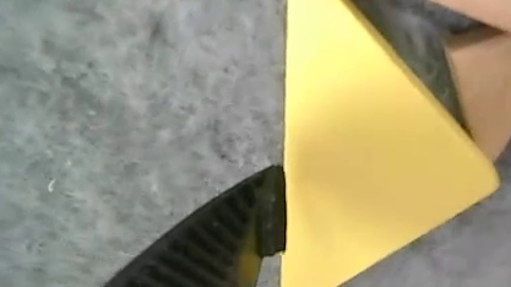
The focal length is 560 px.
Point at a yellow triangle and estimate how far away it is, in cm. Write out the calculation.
Location: (381, 166)
Edge pixels: (285, 133), (468, 137)
Span in pixels = √((468 - 285)² + (137 - 133)²) = 183 px
Real span ≈ 4.2 cm
Depth = focal length · real span / span in pixels = 560 · 4.2 / 183 = 12.9 cm
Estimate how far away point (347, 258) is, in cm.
14.3
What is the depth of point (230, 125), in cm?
13.8
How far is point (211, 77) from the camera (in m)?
0.134
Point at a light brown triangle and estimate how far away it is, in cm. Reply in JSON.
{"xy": [504, 70], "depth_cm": 12.5}
